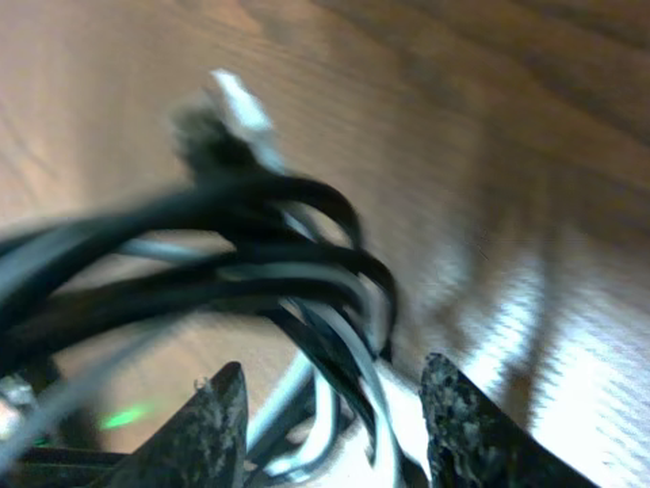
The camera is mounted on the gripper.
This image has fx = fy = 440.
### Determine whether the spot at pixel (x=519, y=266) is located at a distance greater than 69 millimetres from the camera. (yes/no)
yes

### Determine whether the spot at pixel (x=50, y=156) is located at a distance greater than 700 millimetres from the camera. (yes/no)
no

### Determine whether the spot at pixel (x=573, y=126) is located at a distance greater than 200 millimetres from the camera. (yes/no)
no

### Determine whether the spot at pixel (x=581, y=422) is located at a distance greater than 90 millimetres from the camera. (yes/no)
yes

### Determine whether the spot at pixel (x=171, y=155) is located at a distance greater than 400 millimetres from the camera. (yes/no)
no

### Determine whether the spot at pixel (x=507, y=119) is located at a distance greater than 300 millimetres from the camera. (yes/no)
no

